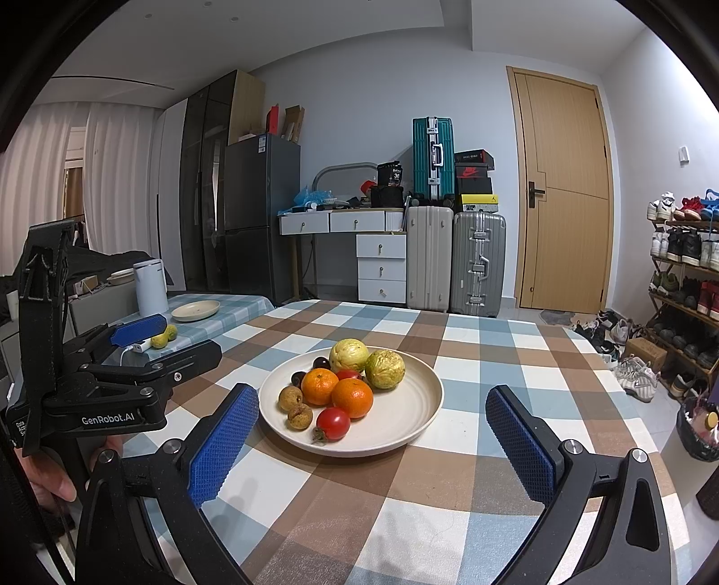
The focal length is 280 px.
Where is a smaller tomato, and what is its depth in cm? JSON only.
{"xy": [333, 421], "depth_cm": 23.2}
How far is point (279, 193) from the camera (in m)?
2.072
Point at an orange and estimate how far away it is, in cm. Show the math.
Position in the image: (353, 394)
Opposite edges: (336, 384), (369, 409)
Size in the image = sqrt((369 - 336)^2 + (409 - 384)^2) = 41 px
Physical size ≈ 4.1 cm
Distance = focal length * physical size / size in the image = 280 * 4.1 / 41 = 28.0 cm
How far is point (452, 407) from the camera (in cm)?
28.9
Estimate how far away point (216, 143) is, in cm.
201.0
